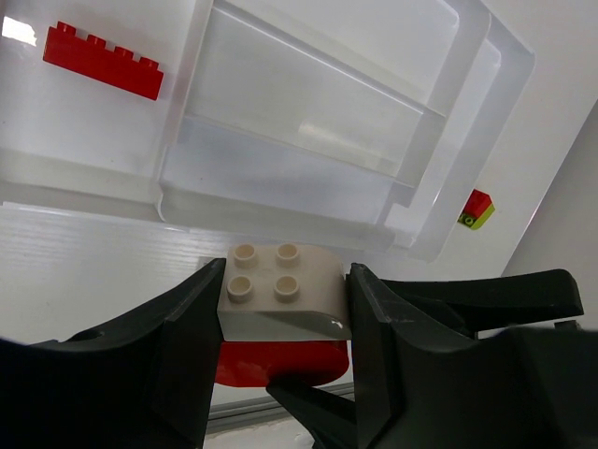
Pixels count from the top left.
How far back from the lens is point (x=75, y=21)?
roughly 227 mm
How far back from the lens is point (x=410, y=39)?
roughly 358 mm
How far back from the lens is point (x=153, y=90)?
roughly 238 mm
